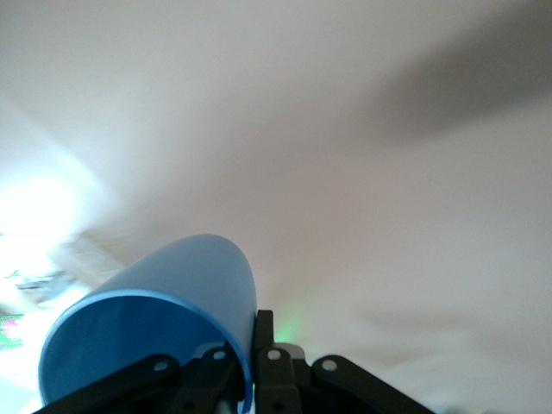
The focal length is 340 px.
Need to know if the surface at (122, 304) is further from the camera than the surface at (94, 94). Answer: no
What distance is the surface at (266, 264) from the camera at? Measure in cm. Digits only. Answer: 63.9
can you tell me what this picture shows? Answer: a black gripper has hold of a blue cup, with a pale, blurry surface behind it and a bright glare on the left.
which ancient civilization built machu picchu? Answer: machu picchu was built by the inca.
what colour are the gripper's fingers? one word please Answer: black
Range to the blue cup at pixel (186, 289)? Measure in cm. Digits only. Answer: 11.4
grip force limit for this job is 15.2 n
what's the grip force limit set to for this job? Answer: the grip force limit is 15.2 n.
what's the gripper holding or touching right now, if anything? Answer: a blue cup
